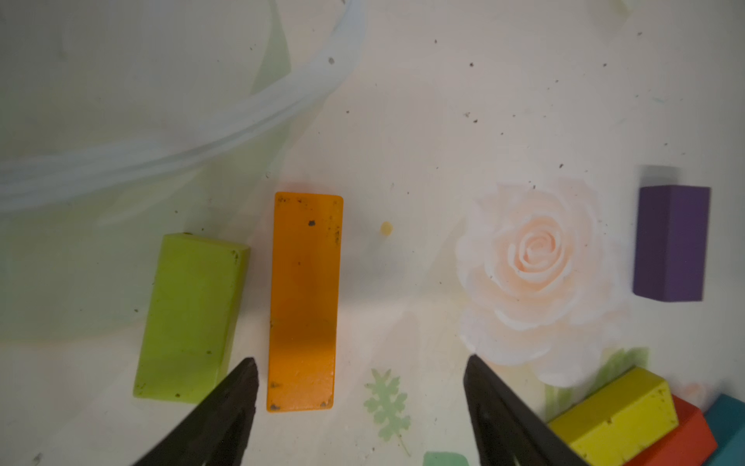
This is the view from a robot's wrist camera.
**Is the orange block located at [306, 256] more than 0.06 m wide, edge to edge? Reply YES or NO.**
NO.

**Which is farther out, the green block located at [200, 275] or the yellow block located at [627, 416]?**
yellow block

**The purple block located at [673, 207] — depth in m?**
0.145

**I'm curious how long the orange block located at [306, 256] is. (Unit: m)**
0.088

